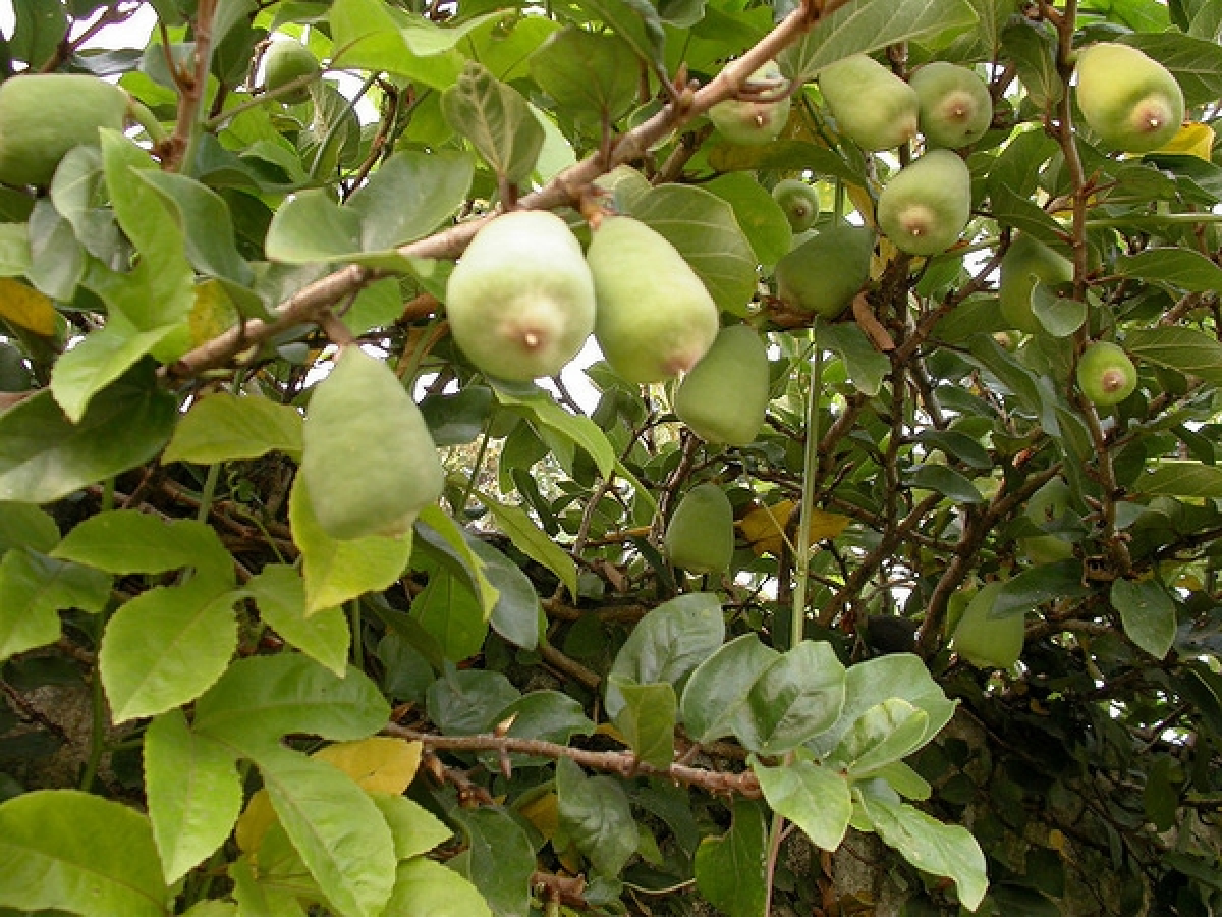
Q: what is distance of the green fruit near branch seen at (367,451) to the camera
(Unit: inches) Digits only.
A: 20.4
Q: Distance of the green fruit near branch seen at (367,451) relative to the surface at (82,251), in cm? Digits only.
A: 15.2
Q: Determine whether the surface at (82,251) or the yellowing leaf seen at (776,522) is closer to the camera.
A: surface at (82,251)
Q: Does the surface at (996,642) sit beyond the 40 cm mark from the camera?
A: Yes.
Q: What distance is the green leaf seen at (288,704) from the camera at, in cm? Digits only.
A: 63.6
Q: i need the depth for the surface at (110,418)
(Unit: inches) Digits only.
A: 23.0
